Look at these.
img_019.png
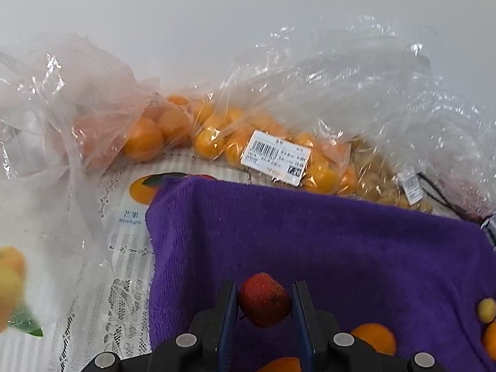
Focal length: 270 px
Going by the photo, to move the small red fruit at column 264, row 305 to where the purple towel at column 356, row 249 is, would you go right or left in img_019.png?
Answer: right
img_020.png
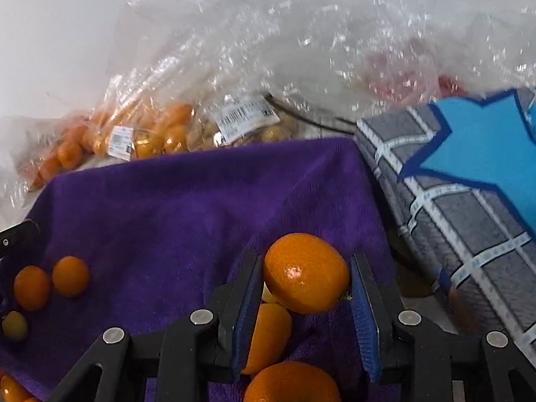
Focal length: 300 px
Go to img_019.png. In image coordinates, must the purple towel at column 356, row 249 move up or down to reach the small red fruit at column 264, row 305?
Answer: down
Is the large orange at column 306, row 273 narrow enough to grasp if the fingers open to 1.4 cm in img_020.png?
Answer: no
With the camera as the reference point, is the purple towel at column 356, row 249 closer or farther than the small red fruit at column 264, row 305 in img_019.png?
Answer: farther
